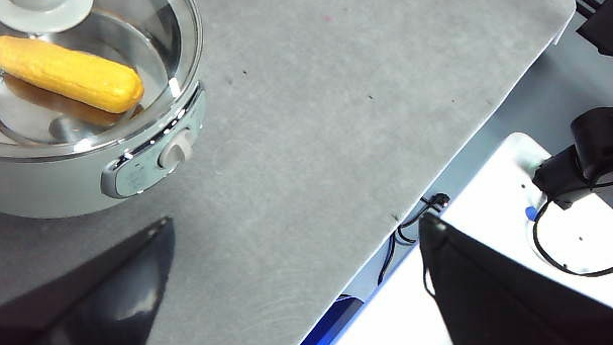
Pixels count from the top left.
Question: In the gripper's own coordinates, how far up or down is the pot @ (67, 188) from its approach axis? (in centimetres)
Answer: 8.9 cm down

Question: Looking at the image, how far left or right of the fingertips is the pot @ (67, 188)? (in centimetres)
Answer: 17.6 cm left

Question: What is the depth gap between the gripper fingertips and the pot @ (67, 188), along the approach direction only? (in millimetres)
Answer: 202 mm

